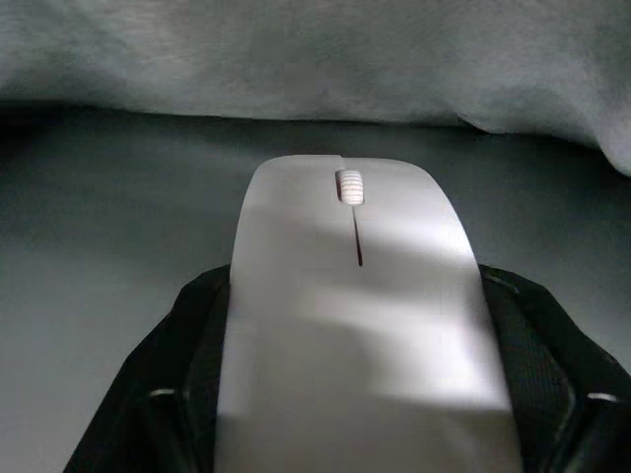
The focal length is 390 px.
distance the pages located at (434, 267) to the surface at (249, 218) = No pages in view
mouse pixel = (349, 296)
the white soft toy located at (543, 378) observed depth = White soft toy not visible
